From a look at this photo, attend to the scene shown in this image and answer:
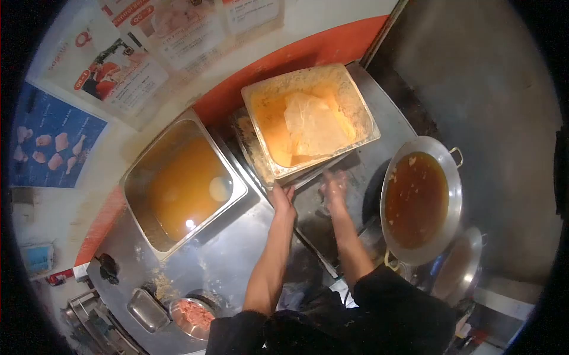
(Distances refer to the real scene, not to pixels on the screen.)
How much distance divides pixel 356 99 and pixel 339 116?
0.123 meters

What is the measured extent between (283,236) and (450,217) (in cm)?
75.3

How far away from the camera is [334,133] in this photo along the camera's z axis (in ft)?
1.594

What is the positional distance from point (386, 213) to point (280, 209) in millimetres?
374

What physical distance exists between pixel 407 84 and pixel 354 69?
32.8 centimetres

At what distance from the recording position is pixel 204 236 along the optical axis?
498mm

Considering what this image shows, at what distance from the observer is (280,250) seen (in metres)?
0.392

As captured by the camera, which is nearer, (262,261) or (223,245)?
(262,261)

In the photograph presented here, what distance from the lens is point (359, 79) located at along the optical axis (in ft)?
2.748

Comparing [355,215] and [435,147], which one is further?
[355,215]

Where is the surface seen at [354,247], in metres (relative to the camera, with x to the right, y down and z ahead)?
(0.162, 0.186, 0.407)

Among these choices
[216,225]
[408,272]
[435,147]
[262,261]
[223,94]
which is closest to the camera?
[262,261]

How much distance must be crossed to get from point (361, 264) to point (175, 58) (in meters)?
0.598

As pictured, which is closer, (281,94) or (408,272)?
(281,94)

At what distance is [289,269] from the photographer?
1.712 ft

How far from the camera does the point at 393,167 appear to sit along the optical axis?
55.4cm

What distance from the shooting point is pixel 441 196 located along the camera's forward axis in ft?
1.865

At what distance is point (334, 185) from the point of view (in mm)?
512

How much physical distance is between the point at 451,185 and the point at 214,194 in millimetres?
913

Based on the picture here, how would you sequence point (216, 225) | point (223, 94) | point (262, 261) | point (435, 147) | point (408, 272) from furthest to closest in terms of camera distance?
1. point (408, 272)
2. point (435, 147)
3. point (216, 225)
4. point (223, 94)
5. point (262, 261)

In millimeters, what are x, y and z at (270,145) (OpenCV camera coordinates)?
(-59, -87, 570)

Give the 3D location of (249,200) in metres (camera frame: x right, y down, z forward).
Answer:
(-0.114, 0.078, 0.515)

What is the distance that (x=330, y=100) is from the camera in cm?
61.7
